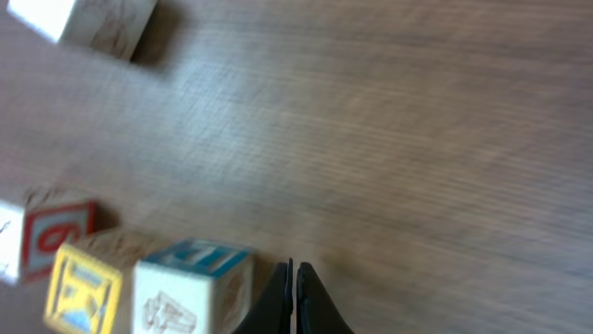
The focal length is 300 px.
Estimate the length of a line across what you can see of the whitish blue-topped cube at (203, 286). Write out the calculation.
Physical span: about 4.0 cm
Opposite edges: (134, 286), (251, 286)
Span in the image = 251 - 134 = 117 px
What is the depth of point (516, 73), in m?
0.090
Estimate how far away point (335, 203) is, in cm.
10.6
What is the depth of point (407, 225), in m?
0.100
